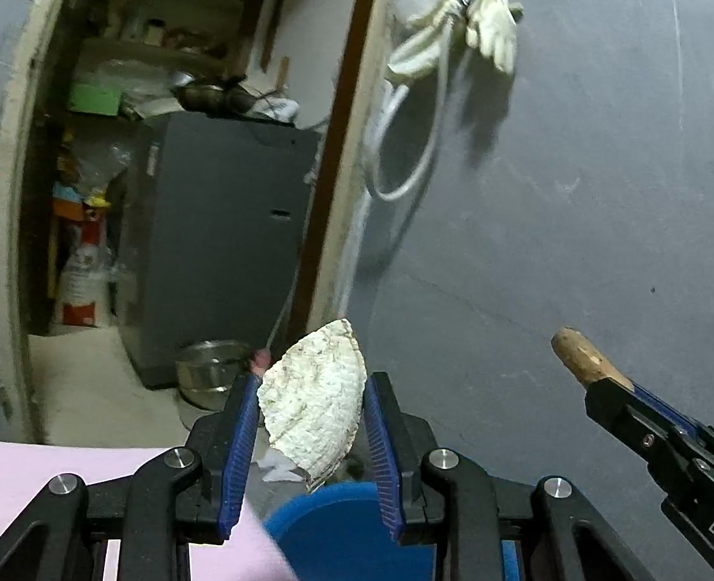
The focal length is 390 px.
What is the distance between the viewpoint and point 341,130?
864mm

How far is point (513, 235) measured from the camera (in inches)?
27.34

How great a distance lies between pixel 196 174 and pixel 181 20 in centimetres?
123.7

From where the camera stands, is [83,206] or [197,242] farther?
[83,206]

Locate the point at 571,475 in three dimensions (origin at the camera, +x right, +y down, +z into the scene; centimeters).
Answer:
(38.9, 32.3, 56.3)

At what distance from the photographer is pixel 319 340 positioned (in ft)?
0.447

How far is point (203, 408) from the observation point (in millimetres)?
950

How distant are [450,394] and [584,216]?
443mm

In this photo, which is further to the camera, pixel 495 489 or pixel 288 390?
pixel 288 390

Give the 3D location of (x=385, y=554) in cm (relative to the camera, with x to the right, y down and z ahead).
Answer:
(4.7, 33.5, 41.8)

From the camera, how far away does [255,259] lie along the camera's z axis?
1.181m

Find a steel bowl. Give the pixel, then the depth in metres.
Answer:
(214, 371), 0.964 metres

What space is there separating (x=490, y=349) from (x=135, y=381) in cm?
106.7

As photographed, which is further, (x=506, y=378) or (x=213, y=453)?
(x=506, y=378)

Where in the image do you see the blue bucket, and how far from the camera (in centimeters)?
(338, 550), 40.9 centimeters

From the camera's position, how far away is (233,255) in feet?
3.697

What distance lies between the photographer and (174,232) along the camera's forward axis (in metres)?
0.985

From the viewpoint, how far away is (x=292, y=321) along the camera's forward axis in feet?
3.348

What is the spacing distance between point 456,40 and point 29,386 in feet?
3.892
